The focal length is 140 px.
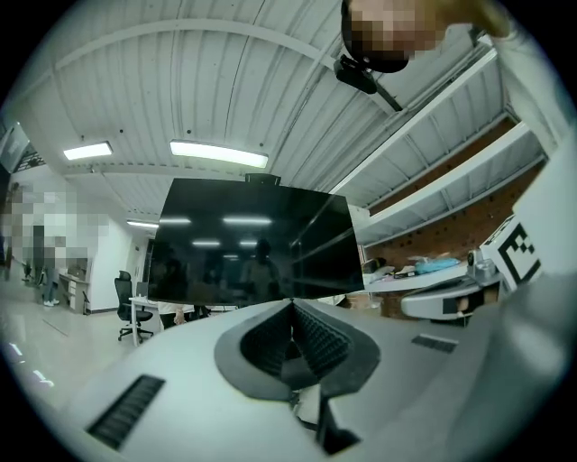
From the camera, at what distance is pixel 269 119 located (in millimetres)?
1387

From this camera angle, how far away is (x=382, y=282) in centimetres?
68.7

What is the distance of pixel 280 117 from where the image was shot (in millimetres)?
1377

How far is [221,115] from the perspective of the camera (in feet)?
4.07

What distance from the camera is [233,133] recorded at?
1492 mm

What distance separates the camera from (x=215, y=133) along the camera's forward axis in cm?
143.8

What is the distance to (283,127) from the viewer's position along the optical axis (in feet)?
4.94

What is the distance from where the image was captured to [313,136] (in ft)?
5.38

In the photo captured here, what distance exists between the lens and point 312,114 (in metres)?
1.34
